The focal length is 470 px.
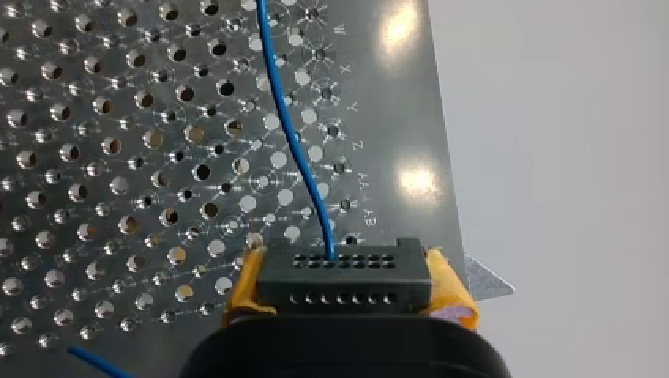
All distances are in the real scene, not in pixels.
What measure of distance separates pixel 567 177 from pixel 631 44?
89mm

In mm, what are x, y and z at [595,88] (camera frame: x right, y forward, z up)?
(155, 286, 68)

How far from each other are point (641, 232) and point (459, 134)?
13.3cm

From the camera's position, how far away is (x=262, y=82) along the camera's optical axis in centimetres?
24.4

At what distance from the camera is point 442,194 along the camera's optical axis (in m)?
0.260

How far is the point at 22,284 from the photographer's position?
0.773 ft

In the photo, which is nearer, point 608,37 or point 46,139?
point 46,139

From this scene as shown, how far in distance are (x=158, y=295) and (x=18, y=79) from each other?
0.125m

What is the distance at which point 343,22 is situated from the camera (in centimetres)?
24.7

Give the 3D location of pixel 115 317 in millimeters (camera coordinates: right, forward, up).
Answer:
(-112, 242, -59)

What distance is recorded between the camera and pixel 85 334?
241 millimetres

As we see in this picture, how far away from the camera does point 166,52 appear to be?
0.237 metres

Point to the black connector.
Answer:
(344,282)

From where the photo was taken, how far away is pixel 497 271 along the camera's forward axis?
28.5 cm

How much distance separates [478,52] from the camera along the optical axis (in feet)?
0.899

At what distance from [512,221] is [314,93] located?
139 millimetres

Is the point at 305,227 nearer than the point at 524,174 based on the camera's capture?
Yes
